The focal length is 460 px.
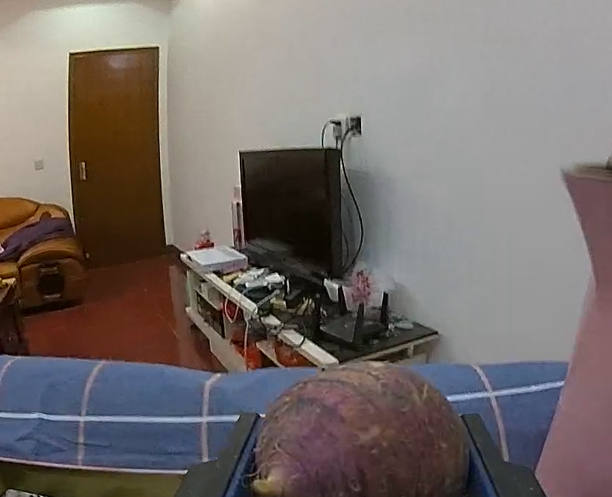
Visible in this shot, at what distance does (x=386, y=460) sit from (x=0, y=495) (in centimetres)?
28.7

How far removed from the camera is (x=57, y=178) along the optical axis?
12.395 ft

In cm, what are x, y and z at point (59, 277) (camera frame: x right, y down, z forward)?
(-178.1, 15.3, 295.2)

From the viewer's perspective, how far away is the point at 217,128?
2.943 m

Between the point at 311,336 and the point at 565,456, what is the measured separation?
3.872 feet

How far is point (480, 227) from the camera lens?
1.158 m

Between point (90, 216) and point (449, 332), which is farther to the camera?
point (90, 216)

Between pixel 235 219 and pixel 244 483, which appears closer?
pixel 244 483

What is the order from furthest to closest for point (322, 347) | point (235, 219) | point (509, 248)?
point (235, 219) > point (322, 347) > point (509, 248)

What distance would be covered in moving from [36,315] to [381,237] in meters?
2.629

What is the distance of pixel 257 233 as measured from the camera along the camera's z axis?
2.062 m

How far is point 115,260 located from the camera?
420.8cm

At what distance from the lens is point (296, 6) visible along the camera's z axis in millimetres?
1902

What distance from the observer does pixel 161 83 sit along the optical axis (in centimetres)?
415.0

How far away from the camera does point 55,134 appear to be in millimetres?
3708

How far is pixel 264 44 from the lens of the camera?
7.248 feet

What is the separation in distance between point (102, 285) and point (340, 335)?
2982mm

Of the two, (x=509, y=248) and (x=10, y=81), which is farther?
(x=10, y=81)

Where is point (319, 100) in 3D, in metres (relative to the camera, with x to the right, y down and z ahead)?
(0.043, -0.611, 1.815)

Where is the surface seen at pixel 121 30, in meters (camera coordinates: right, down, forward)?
(-1.818, -2.154, 3.843)

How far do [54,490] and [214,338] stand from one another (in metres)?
2.067

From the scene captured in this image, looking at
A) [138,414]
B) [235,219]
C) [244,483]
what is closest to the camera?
[244,483]

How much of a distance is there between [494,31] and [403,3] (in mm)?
408
